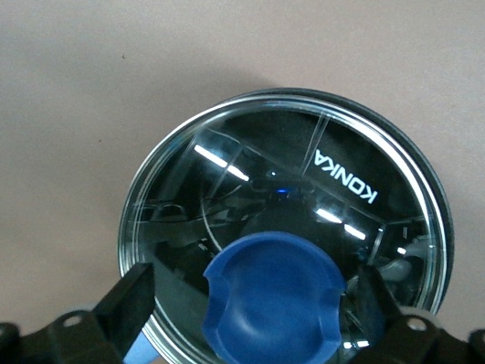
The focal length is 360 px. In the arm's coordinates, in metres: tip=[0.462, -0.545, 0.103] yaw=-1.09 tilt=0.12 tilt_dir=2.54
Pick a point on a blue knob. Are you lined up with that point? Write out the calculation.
Blue knob: pixel (276, 299)
Going straight down, the gripper lands at: (256, 286)
Gap right in the image ~ 0.012 m
Gap up in the image ~ 0.006 m (measured in the arm's xy plane; from this camera angle, the point appears below the landing spot)
Image right, in the arm's axes = (cos(yaw), sin(yaw)) = (cos(-1.09), sin(-1.09)) = (0.462, -0.887)
Image up, in the arm's axes = (-sin(yaw), cos(yaw)) = (0.887, 0.462)
Move = gap right * image right + gap up * image up = 0.012 * (0.462, -0.887) + 0.006 * (0.887, 0.462) = (0.011, -0.008) m
New position = tip + move = (0.462, -0.545) + (0.011, -0.008) = (0.473, -0.553) m
Distance to move = sqrt(0.011**2 + (-0.008)**2) = 0.014 m
Lined up (within 0.02 m)? 0.014 < 0.02, so yes
